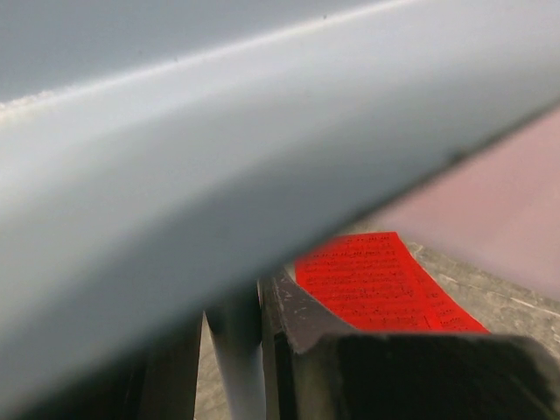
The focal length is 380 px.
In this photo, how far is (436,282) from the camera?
67.2 centimetres

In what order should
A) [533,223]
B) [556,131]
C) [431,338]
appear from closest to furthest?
[431,338] < [556,131] < [533,223]

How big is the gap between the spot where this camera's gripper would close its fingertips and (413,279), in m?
0.594

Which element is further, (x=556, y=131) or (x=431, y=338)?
(x=556, y=131)

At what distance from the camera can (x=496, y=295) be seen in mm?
637

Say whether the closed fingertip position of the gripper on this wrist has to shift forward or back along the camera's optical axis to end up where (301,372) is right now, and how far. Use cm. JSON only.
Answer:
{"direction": "back", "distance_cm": 10.0}

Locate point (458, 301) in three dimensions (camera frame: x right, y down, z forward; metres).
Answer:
(0.288, 0.148, 0.631)

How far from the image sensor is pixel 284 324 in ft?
0.256

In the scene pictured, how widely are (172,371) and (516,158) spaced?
675 millimetres

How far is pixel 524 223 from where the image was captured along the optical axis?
646mm

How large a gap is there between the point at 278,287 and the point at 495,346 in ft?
0.233

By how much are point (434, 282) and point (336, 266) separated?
0.554ft

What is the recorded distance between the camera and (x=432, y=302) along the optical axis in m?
0.629

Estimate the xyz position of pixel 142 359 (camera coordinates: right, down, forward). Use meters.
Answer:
(-0.021, 0.023, 0.056)

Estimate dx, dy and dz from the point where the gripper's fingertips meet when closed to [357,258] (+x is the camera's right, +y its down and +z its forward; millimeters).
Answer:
(165, 75, 589)

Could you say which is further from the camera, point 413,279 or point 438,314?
point 413,279

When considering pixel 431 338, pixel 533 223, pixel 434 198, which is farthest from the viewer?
pixel 434 198

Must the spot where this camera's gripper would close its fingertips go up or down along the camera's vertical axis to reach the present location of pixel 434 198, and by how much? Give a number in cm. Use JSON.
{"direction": "up", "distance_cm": 4.1}

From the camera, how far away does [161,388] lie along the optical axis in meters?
0.068

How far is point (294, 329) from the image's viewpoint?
75mm

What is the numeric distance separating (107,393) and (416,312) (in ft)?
2.043

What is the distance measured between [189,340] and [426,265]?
26.85 inches

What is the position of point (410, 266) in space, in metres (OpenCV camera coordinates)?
(0.237, 0.103, 0.708)

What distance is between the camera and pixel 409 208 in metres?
0.800

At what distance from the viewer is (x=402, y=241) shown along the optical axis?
2.590 feet

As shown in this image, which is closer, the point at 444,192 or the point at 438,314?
the point at 438,314
